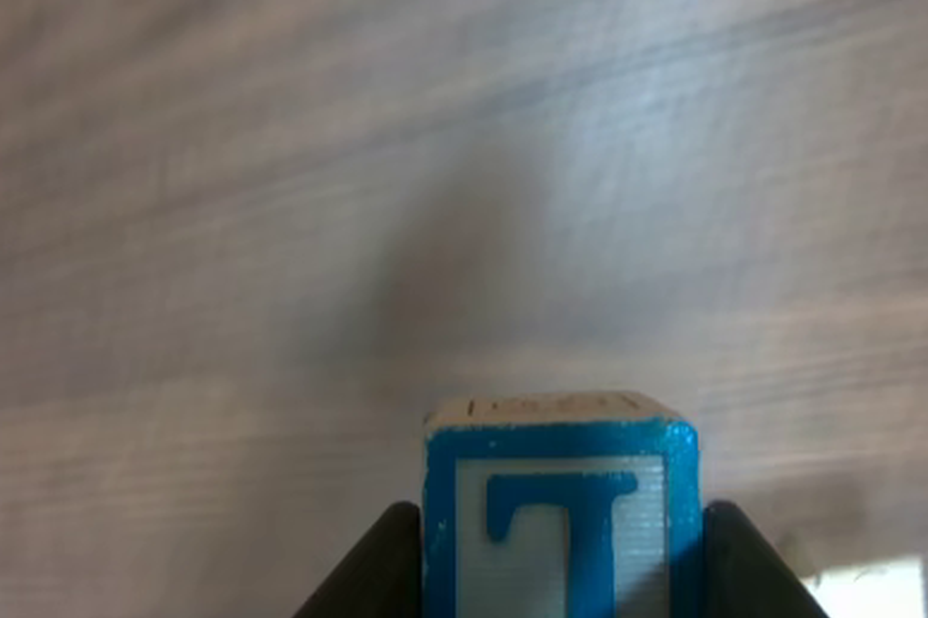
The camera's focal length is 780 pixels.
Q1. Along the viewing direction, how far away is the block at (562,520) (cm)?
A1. Roughly 8.2 centimeters.

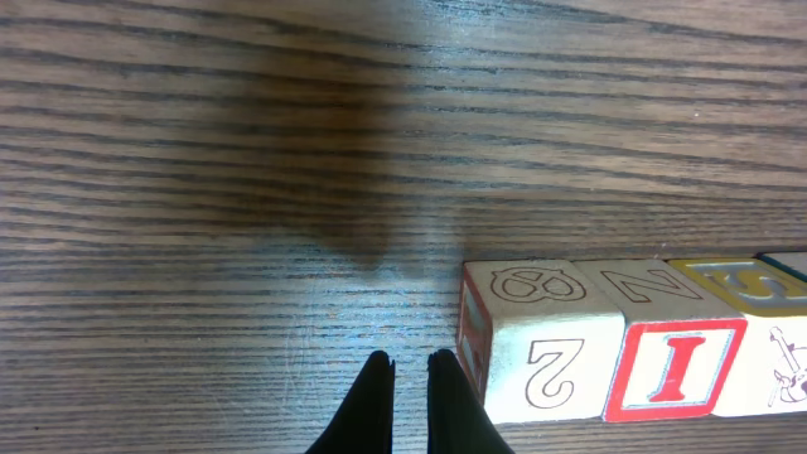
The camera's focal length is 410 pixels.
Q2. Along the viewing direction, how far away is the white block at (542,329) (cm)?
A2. Roughly 8.8 centimeters.

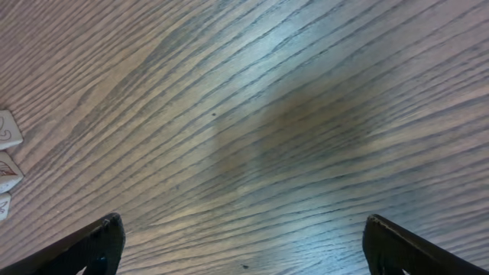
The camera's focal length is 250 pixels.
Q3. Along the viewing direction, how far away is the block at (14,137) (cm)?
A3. Roughly 21.2 centimeters.

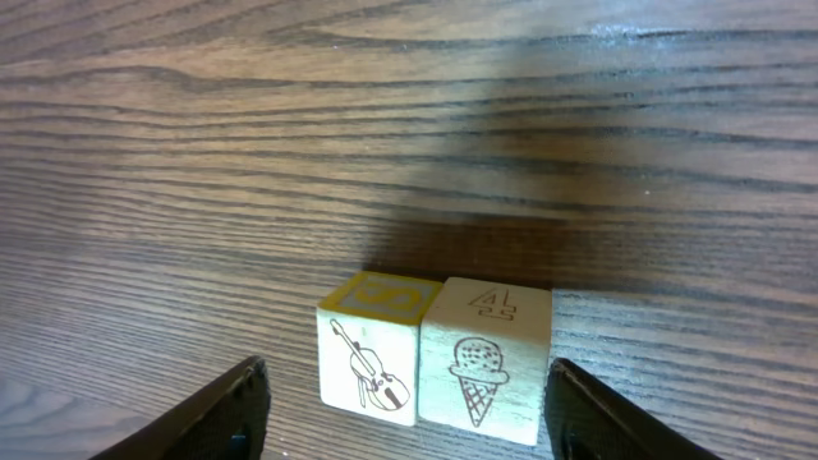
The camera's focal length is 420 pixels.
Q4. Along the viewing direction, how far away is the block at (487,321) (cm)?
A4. Roughly 10.1 centimeters.

